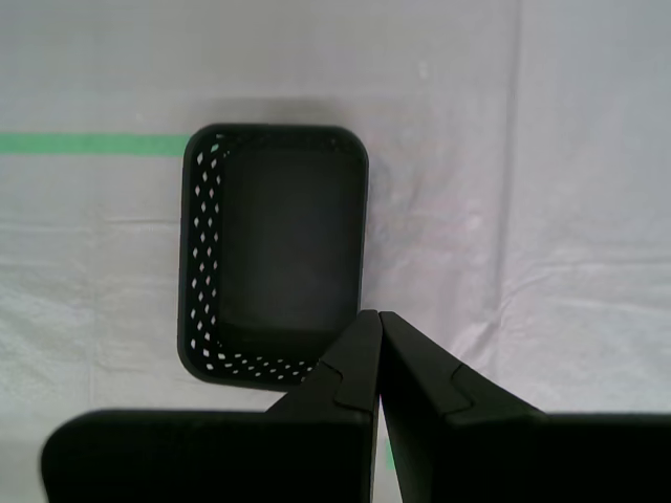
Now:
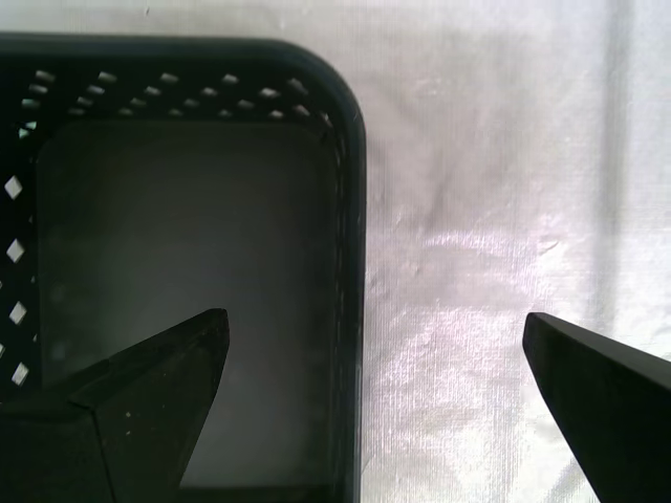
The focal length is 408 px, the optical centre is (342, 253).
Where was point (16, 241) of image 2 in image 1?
[217, 204]
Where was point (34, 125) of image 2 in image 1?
[229, 152]
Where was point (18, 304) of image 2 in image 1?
[216, 233]
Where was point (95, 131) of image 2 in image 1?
[253, 155]
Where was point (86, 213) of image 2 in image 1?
[246, 193]
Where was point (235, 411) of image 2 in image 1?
[309, 293]
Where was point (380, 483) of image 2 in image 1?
hidden
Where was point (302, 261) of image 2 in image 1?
[346, 219]
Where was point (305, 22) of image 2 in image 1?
[352, 104]
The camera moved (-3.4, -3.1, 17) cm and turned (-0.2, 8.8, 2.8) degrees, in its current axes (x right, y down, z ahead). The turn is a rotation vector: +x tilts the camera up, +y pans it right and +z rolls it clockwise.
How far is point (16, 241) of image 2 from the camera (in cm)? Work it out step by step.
Match in image 1: (217, 204)
Lens distortion: small
Without the rotation = (217, 204) rotated by (0.2, -8.8, -2.8) degrees = (142, 208)
Parallax in x = 142 − 16 = 126 px
Pixels from centre = 142 − 342 = -200 px
Depth = (focal length × move right − pixels from centre × move ahead) / parallax = (408 × (-3.4) − (-200) × 17) / 126 = (-1387.2 − (-3400)) / 126 = 2012.8 / 126 = 16.0 cm
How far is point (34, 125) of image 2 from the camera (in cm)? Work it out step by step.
Match in image 1: (229, 152)
Lens distortion: small
Without the rotation = (229, 152) rotated by (0.2, -8.8, -2.8) degrees = (153, 152)
Parallax in x = 153 − 34 = 119 px
Pixels from centre = 153 − 342 = -189 px
Depth = (focal length × move right − pixels from centre × move ahead) / parallax = (408 × (-3.4) − (-189) × 17) / 119 = (-1387.2 − (-3213)) / 119 = 1825.8 / 119 = 15.3 cm
